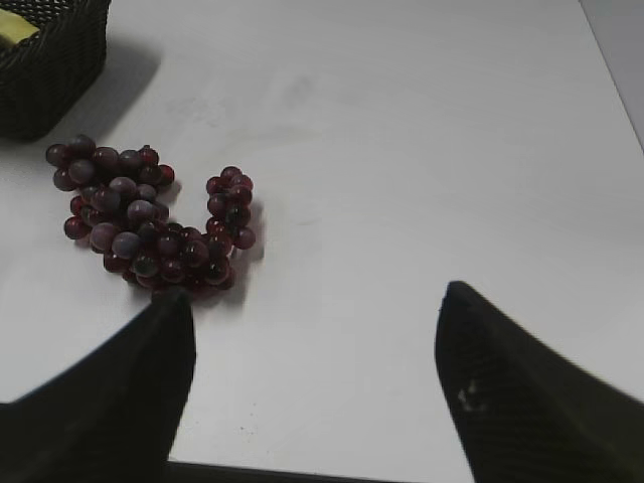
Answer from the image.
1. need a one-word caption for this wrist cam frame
Grapes
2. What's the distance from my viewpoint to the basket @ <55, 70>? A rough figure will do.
About 410 millimeters
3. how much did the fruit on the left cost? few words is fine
Can't tell from the photo.
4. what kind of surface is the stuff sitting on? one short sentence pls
It's all on a plain white tabletop.
